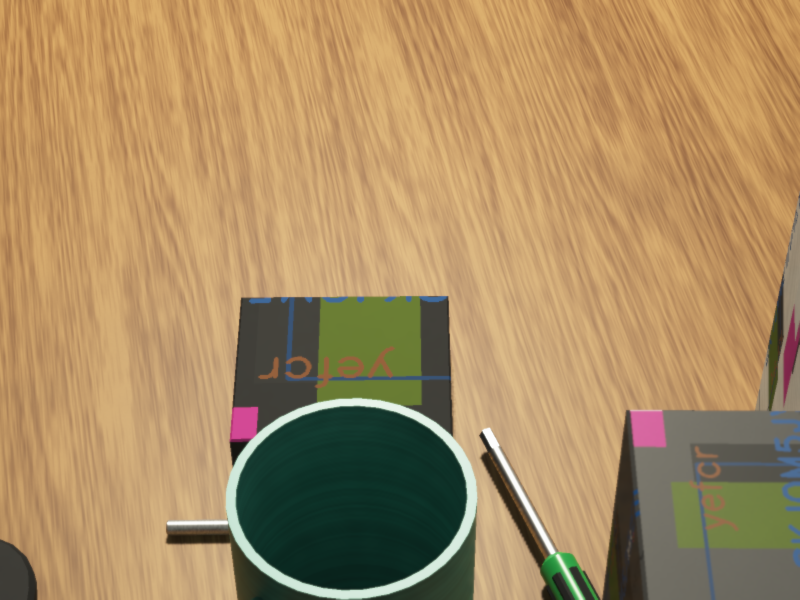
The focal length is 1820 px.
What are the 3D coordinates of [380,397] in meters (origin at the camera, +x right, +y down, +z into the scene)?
(-0.007, 0.037, 0.696)

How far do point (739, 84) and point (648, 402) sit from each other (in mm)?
208

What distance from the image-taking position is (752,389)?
733 millimetres

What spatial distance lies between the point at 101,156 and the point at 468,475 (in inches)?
13.08

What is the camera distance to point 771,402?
63.3cm

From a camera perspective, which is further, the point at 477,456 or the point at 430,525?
the point at 477,456

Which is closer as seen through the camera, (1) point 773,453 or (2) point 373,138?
(1) point 773,453

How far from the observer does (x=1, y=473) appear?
70.6 cm

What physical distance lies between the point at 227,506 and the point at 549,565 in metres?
0.149

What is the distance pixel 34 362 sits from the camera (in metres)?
0.746

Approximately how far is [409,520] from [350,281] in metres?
0.176

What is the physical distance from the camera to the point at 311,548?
0.637 metres

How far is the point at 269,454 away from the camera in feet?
1.922

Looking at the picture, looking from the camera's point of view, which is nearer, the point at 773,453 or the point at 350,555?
the point at 773,453

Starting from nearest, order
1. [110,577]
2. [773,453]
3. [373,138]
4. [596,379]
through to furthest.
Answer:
[773,453] → [110,577] → [596,379] → [373,138]

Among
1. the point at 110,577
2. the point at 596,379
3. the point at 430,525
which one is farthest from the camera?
the point at 596,379

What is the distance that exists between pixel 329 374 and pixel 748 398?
16.9 cm

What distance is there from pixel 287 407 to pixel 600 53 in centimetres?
28.5

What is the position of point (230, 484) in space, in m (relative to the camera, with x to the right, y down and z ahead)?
(-0.053, 0.057, 0.566)

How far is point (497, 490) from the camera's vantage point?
2.292 feet

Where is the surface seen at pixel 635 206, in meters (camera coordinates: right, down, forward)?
(0.104, -0.041, 0.808)

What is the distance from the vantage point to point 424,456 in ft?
1.945

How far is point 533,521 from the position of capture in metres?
0.676
